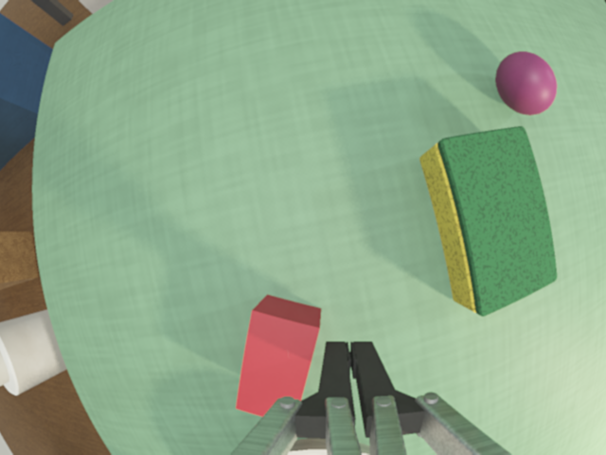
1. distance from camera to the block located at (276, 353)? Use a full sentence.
Along the camera's viewing axis, the block located at (276, 353) is 11.5 cm out.
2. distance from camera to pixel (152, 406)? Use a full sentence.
Along the camera's viewing axis, pixel (152, 406) is 15.5 cm out.
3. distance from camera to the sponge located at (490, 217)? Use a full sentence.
Along the camera's viewing axis, the sponge located at (490, 217) is 10.6 cm out.
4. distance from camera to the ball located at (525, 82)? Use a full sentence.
Along the camera's viewing axis, the ball located at (525, 82) is 10.2 cm out.
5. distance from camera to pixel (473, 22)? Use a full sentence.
Along the camera's viewing axis, pixel (473, 22) is 13.8 cm out.
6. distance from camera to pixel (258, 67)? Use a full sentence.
Along the camera's viewing axis, pixel (258, 67) is 15.1 cm out.
